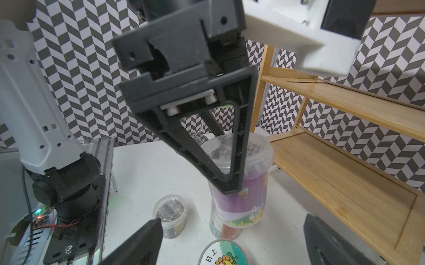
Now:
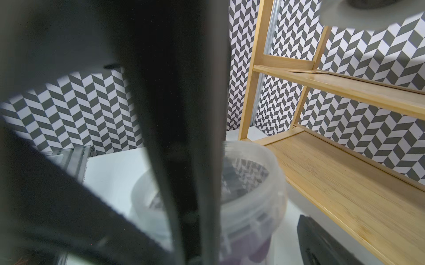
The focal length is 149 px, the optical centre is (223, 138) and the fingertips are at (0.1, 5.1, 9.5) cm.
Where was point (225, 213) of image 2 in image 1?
[245, 160]
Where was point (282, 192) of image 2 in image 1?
[270, 157]
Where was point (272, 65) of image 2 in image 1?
[277, 75]
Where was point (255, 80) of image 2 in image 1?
[262, 87]
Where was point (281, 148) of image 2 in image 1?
[282, 146]
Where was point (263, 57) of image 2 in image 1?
[269, 69]
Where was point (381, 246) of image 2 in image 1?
[354, 221]
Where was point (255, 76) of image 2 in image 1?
[263, 85]
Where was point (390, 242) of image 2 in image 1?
[362, 219]
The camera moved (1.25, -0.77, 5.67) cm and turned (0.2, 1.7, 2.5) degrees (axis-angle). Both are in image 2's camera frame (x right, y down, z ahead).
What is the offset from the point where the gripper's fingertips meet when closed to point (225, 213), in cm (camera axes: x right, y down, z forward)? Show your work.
In image 1: (245, 160)
Lens distortion: small
Corrected for the turn = (245, 160) rotated by (-0.2, -1.7, -2.5) degrees = (241, 160)
Disparity in y = 160 − 213 = -53 px
Pixels from centre = 160 − 138 = 22 px
Depth = (focal length × move down − pixels from centre × move ahead) / disparity = (149 × (-0.77) − 22 × 5.67) / (-53) = (-114.73 − 124.74) / (-53) = -239.47 / (-53) = 4.5 cm
Right of the camera ≈ 0.0 cm
Down from the camera ≈ 2.1 cm
From the fingertips = (right, down, depth) − fingertips = (0.0, 2.1, 4.5) − (0.1, 5.1, 9.5) = (-0.1, -3.0, -5.0) cm
Is that point where the fingertips would close? no
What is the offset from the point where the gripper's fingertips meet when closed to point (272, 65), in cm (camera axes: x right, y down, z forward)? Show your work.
In image 1: (277, 75)
Lens distortion: small
Corrected for the turn = (277, 75) rotated by (-0.2, -1.7, -2.5) degrees = (269, 74)
Disparity in y = 74 − 65 = 9 px, too small to triangulate
Depth ≈ 26.9 cm
Right of the camera ≈ 8.8 cm
Down from the camera ≈ -12.5 cm
From the fingertips = (right, down, depth) − fingertips = (8.8, -12.5, 26.9) − (0.1, 5.1, 9.5) = (8.7, -17.6, 17.4) cm
Is that point where the fingertips would close? no
